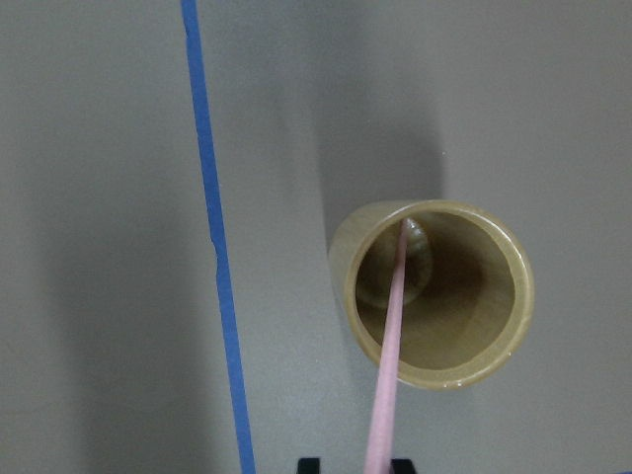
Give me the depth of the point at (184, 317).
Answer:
The camera is 31.8cm from the point at (184, 317).
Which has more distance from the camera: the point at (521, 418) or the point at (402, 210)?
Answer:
It would be the point at (521, 418).
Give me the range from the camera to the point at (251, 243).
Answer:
It's 31.6cm away.
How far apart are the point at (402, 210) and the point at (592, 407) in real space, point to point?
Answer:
~25.1cm
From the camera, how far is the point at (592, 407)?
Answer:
Estimated at 33.3cm.
